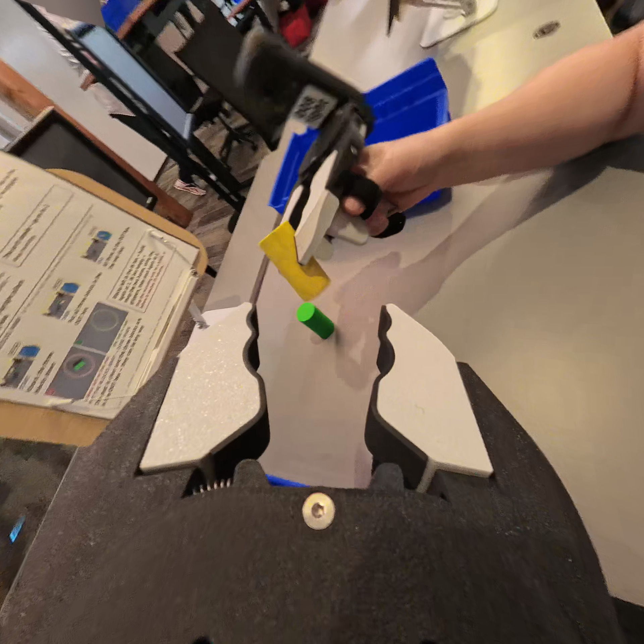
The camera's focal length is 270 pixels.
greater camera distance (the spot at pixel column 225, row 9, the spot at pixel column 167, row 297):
spot at pixel column 225, row 9
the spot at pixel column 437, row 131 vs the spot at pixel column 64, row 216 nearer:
spot at pixel column 437, row 131
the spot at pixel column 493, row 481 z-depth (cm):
5.9
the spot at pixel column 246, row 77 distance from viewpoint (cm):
21.3
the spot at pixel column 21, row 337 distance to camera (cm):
31.5
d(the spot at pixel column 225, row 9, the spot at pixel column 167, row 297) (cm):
560.0
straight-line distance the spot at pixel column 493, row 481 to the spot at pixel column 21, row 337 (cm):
46.5
